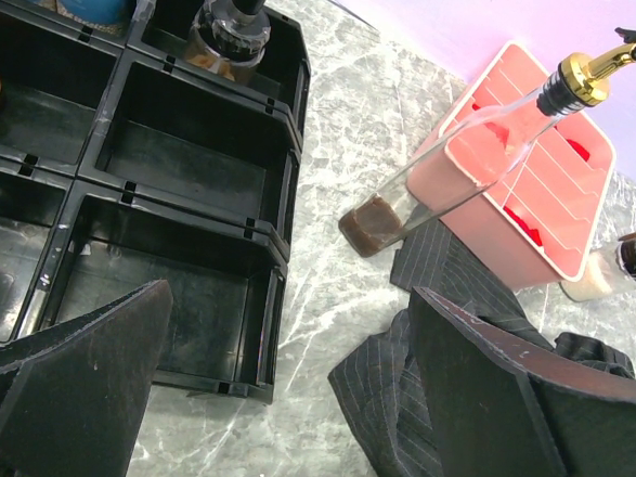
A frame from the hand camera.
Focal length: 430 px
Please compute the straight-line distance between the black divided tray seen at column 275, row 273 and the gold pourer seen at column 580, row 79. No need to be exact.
~252 millimeters
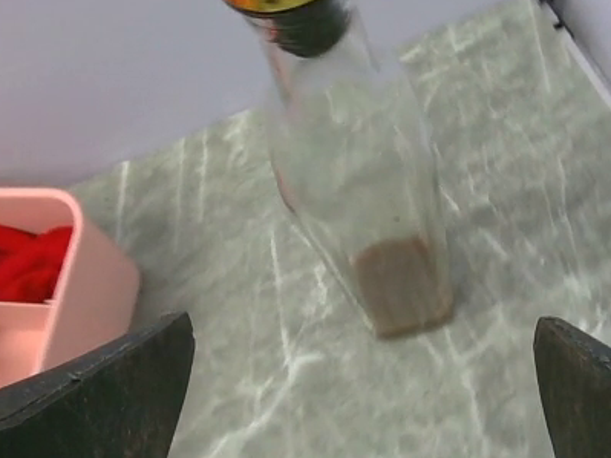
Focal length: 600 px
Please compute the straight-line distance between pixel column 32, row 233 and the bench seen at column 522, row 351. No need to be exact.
~314 millimeters
